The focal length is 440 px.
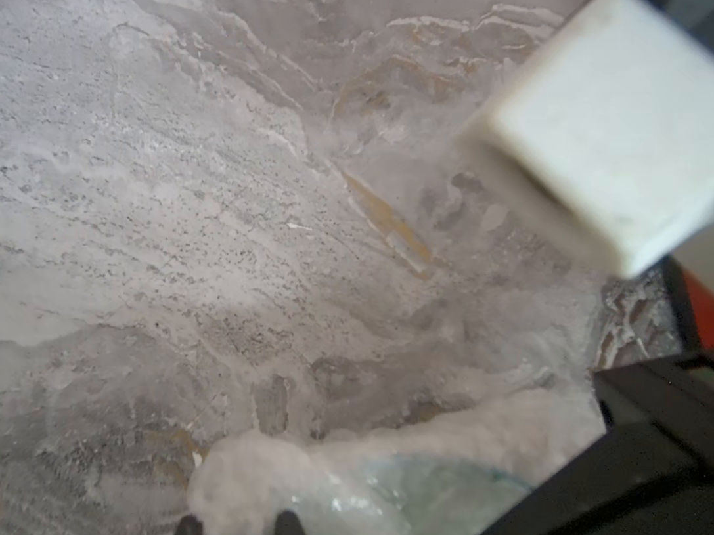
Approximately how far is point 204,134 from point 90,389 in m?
0.097

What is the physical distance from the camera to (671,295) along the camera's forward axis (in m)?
0.233

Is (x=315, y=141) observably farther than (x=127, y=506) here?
Yes

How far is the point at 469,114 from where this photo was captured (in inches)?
8.44

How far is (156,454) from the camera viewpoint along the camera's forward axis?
0.432ft

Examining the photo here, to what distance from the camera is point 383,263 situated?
0.182 m

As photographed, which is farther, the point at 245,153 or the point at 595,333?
the point at 595,333

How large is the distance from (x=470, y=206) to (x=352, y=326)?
73mm

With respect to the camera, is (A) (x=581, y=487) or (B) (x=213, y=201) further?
(B) (x=213, y=201)

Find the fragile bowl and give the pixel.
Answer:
(439, 483)

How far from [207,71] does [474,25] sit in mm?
129

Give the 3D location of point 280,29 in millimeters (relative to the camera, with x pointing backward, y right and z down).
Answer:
(-188, -34, -94)

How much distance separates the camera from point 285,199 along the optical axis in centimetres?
17.1

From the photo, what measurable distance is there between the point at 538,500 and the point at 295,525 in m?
0.061

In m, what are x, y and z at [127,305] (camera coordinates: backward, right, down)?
(-0.138, -0.079, 0.012)

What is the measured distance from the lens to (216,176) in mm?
162

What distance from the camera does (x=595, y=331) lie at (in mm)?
214

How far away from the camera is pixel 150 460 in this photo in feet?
0.428
